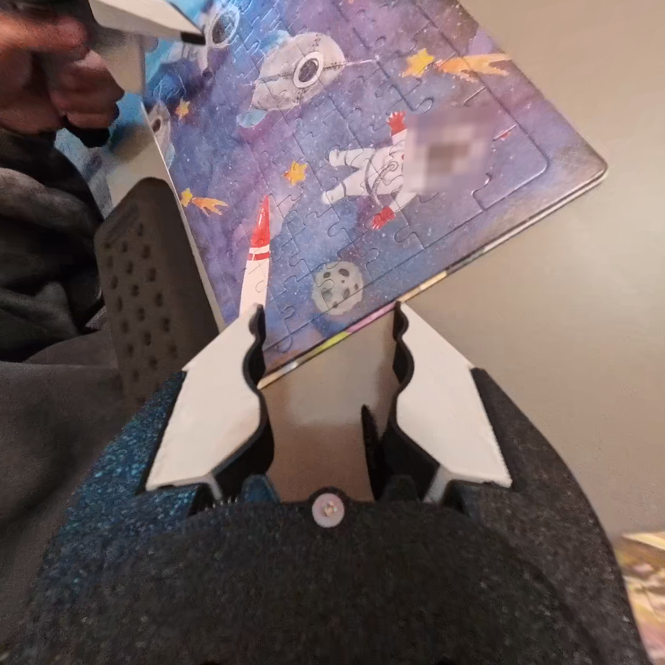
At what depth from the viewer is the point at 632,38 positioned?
4.63 inches

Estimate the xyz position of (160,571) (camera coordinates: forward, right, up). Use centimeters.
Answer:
(4.4, -2.7, -3.8)

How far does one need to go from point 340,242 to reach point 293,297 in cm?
4.6

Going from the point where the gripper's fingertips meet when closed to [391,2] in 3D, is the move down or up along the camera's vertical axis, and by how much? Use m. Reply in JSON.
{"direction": "up", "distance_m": 0.180}

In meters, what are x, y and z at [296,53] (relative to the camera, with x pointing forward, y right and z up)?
(0.192, -0.024, 0.192)

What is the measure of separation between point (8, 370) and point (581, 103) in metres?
0.388

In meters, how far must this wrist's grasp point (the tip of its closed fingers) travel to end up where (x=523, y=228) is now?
0.099

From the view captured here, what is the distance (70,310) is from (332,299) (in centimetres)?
34.0

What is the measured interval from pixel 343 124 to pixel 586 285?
0.159 m

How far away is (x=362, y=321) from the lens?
162mm

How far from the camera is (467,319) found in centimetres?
13.9

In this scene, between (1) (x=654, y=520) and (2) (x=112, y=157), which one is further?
(2) (x=112, y=157)

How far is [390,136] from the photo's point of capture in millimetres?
160

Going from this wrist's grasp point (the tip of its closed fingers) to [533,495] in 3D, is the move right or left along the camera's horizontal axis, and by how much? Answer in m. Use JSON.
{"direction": "right", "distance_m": 0.042}

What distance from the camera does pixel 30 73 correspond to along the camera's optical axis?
0.214 m

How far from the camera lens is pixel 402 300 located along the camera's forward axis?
152 millimetres

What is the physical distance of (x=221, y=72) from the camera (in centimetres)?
22.2

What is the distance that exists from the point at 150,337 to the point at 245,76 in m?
0.211

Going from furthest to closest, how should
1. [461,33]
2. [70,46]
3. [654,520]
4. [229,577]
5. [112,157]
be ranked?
1. [112,157]
2. [70,46]
3. [461,33]
4. [654,520]
5. [229,577]

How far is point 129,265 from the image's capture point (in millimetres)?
229

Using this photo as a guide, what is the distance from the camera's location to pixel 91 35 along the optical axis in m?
0.193

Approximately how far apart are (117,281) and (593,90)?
1.056 ft

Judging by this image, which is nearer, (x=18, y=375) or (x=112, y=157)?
(x=18, y=375)

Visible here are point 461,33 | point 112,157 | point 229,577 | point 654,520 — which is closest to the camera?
point 229,577

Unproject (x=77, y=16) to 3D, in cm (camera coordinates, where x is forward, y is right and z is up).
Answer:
(18.3, -16.8, 20.7)

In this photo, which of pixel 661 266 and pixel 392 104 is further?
pixel 392 104

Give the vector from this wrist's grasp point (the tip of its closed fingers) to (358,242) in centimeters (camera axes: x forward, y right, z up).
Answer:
(1.3, 1.6, 3.8)
